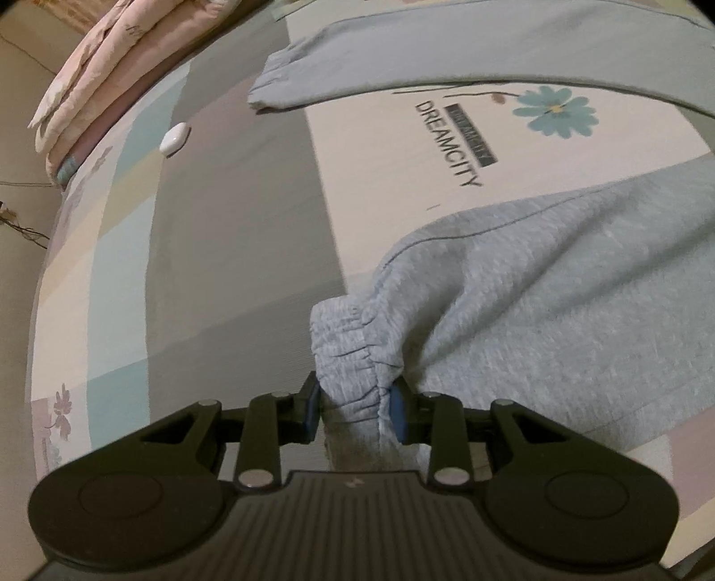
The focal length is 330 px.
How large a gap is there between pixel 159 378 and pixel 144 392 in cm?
3.6

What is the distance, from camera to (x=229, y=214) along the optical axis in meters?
0.31

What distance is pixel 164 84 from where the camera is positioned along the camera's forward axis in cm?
56.9

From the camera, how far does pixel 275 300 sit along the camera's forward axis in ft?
0.84

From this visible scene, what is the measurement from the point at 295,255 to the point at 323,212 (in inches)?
1.62

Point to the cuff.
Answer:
[353,344]

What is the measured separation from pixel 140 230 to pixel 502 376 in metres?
0.46

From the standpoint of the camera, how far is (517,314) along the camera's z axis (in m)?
0.15

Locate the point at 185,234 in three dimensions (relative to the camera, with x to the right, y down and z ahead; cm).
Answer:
(-18.8, -7.3, 33.5)

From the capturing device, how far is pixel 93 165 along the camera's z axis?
25.28 inches

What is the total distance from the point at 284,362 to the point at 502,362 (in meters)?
0.15

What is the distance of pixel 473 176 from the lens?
0.721 ft

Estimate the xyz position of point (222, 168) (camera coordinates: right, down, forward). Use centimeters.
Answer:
(-14.8, -14.9, 33.8)

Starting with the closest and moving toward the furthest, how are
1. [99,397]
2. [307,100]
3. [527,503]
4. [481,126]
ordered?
[527,503] → [481,126] → [307,100] → [99,397]

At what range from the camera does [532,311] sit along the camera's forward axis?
15.3cm

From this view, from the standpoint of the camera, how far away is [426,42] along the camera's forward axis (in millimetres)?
274

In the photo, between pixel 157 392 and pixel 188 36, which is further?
pixel 188 36

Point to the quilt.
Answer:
[90,76]

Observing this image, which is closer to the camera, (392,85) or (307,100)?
(392,85)
